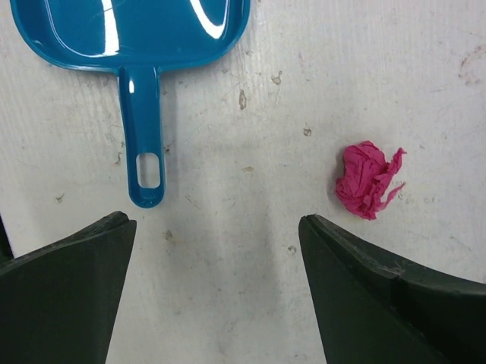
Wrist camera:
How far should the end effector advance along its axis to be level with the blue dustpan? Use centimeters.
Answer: 10 cm
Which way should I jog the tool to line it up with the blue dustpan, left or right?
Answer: Left
